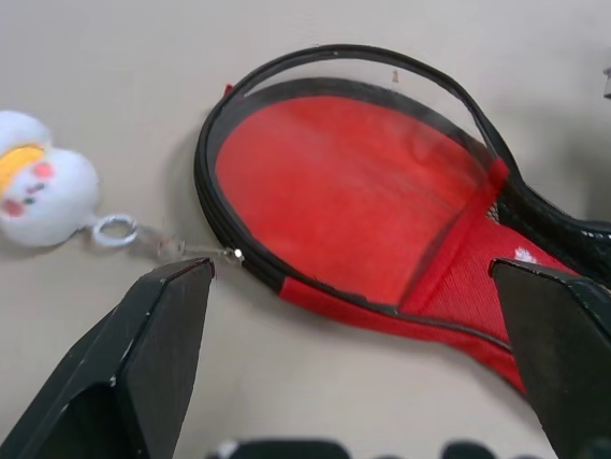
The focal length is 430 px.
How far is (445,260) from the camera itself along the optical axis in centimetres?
20.4

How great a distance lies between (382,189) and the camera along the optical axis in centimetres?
22.9

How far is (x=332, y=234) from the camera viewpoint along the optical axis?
207mm

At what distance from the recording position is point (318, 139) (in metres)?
0.24

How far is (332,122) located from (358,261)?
9.3 centimetres

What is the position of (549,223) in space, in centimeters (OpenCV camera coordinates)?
(13.1, -0.4, 22.2)

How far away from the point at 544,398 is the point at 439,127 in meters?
0.21

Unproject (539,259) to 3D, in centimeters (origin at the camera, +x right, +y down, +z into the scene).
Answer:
(11.9, 1.5, 21.0)

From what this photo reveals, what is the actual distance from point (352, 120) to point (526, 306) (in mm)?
185

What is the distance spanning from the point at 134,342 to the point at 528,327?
0.247 ft

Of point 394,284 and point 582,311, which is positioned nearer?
point 582,311

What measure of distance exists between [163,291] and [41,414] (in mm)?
25

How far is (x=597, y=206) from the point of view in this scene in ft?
0.86

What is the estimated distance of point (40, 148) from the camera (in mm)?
190

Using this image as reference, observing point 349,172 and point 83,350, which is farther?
point 349,172

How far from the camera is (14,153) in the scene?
0.18 m

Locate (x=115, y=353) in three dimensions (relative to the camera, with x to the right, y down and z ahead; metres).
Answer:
(-0.028, 0.018, 0.062)

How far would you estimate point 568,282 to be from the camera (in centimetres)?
7.5

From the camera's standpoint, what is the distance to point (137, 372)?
6.3cm

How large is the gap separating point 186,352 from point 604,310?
0.07 metres

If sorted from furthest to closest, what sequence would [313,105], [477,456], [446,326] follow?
[313,105] → [446,326] → [477,456]

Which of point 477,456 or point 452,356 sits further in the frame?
point 452,356

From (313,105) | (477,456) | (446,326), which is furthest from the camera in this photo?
(313,105)
